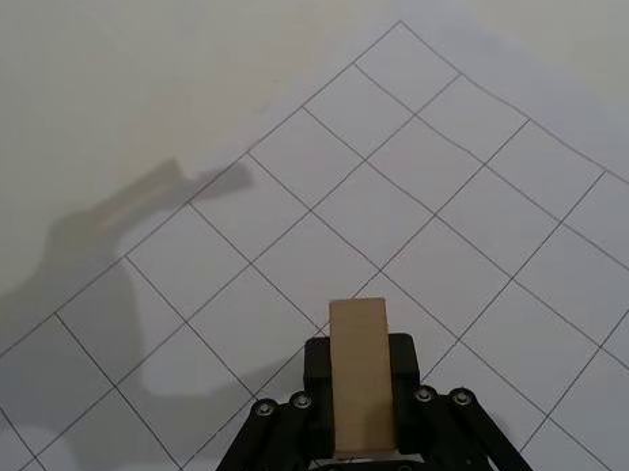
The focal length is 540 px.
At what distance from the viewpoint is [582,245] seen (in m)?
0.212

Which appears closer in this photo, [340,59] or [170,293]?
[170,293]

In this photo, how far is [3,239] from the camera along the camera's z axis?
240 millimetres

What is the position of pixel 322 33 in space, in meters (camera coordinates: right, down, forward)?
(0.004, -0.102, 0.265)

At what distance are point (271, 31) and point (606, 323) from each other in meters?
0.205

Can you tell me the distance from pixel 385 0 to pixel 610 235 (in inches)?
6.24

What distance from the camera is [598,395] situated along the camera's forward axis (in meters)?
0.192

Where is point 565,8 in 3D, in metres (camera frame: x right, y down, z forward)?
(0.127, -0.115, 0.258)

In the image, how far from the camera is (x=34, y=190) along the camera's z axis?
247 mm

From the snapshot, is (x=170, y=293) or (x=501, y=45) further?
(x=501, y=45)

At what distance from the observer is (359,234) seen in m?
0.223

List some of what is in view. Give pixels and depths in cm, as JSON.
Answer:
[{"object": "stamp", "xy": [360, 392], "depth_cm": 15.1}]

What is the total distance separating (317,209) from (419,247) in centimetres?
4.6

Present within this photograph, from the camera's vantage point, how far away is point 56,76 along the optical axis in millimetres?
272

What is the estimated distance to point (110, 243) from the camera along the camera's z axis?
0.233 m

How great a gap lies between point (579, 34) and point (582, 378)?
165mm

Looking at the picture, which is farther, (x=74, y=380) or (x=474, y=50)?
(x=474, y=50)

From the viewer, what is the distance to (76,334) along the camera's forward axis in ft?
0.721
